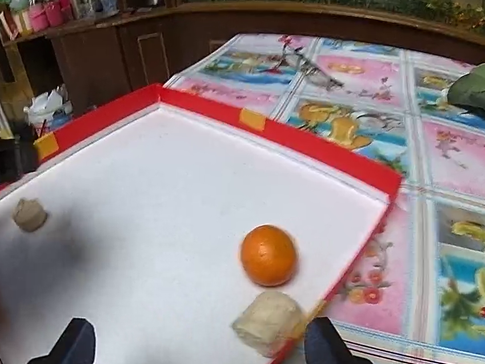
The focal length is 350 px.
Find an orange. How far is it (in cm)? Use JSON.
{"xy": [267, 250], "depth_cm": 16.8}
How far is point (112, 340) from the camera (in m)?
0.166
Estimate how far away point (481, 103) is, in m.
0.288
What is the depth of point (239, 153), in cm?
27.0
